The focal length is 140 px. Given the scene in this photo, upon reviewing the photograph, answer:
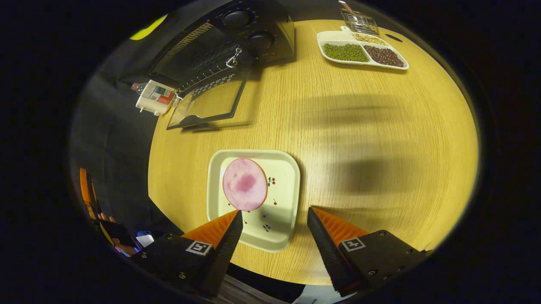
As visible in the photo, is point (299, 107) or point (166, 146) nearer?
point (299, 107)

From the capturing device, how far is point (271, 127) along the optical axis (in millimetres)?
183

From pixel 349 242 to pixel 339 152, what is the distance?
0.10 metres

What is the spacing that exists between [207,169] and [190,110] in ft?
0.46

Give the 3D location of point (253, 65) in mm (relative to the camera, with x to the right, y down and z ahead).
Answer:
(-29, -170, 192)

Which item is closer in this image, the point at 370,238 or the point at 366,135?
the point at 370,238

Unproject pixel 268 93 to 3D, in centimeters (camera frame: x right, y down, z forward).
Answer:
(-0.3, -10.5, 19.9)

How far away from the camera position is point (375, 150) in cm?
11.5

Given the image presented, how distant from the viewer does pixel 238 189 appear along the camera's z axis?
7.02 inches

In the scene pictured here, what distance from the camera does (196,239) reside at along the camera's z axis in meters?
0.07

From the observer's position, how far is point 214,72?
0.20m

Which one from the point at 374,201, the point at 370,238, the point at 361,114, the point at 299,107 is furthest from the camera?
the point at 299,107

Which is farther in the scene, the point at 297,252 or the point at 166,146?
the point at 166,146

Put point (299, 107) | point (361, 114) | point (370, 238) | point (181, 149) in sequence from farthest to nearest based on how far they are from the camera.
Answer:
point (181, 149) > point (299, 107) > point (361, 114) > point (370, 238)

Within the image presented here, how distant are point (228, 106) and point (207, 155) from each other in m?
0.12

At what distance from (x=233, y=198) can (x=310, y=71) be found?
24.5cm

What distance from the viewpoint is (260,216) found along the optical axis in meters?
0.16

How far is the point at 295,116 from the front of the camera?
16.9cm

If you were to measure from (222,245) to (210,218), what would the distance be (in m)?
0.14

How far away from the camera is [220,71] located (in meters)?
0.19

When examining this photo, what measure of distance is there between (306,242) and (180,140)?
0.36 metres

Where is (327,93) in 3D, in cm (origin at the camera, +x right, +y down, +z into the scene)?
(7.4, -8.6, 15.2)

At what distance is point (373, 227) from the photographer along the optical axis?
0.10 meters
